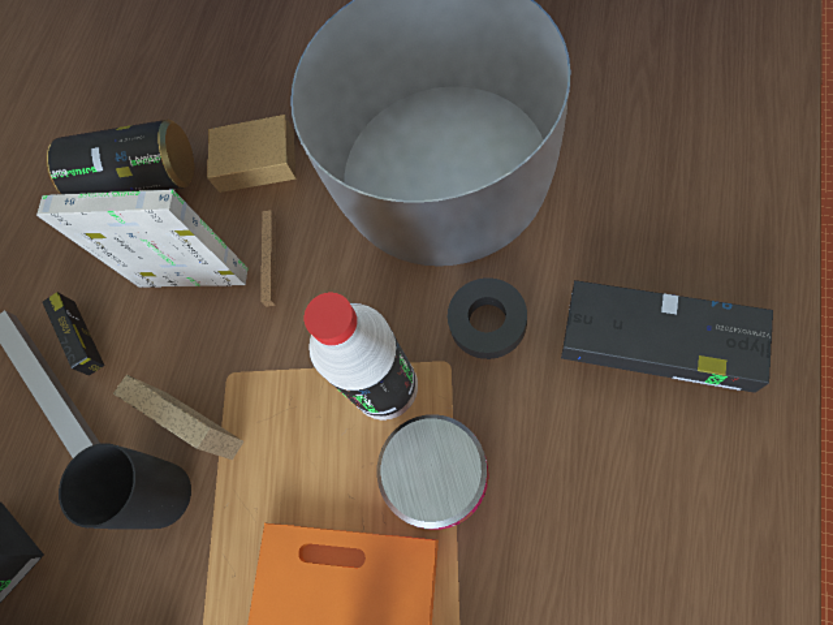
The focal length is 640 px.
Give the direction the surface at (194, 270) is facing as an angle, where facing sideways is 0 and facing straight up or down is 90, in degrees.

0 degrees.

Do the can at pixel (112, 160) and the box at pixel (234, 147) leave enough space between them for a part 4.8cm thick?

No.

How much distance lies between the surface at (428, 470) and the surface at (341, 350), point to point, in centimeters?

13.9cm.

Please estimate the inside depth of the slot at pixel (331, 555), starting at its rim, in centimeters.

1.0cm.

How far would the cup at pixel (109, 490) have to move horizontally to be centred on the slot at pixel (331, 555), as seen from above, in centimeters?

16.4cm.

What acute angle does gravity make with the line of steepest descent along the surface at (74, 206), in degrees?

88 degrees.

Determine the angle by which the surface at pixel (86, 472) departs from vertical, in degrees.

1 degree.

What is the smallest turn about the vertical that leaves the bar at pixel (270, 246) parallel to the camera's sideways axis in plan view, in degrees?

86 degrees.

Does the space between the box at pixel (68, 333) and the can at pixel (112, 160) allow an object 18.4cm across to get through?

No.

